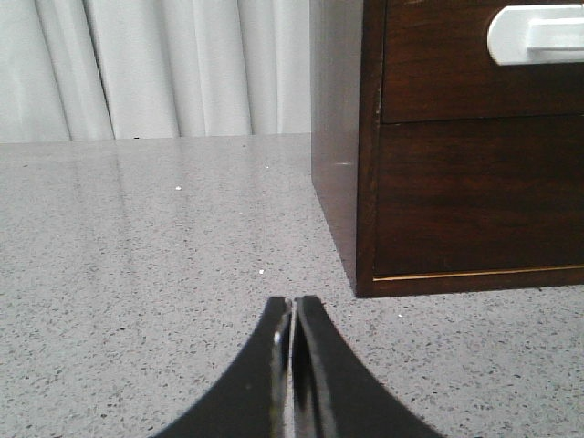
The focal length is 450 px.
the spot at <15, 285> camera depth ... 33.0 centimetres
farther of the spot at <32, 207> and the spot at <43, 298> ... the spot at <32, 207>
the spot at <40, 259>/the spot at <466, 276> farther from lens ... the spot at <40, 259>
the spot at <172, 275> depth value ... 33.5 centimetres
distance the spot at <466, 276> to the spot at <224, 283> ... 16.5 centimetres
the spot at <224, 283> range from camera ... 32.2 centimetres
